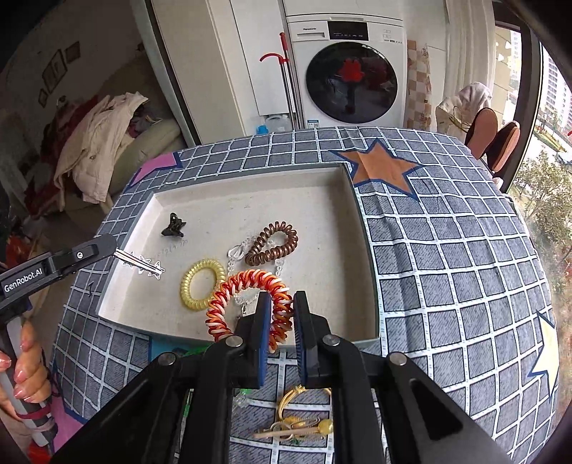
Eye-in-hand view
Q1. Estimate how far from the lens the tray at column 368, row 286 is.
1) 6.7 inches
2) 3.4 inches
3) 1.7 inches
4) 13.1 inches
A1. 1

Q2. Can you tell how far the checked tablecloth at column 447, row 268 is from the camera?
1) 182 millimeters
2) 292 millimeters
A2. 1

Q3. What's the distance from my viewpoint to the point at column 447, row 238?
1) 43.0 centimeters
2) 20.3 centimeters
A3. 2

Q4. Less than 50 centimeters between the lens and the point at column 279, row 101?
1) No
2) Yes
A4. 1

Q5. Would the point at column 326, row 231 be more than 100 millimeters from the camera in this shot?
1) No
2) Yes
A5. 2

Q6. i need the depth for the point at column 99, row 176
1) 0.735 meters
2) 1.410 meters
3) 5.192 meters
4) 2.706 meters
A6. 1

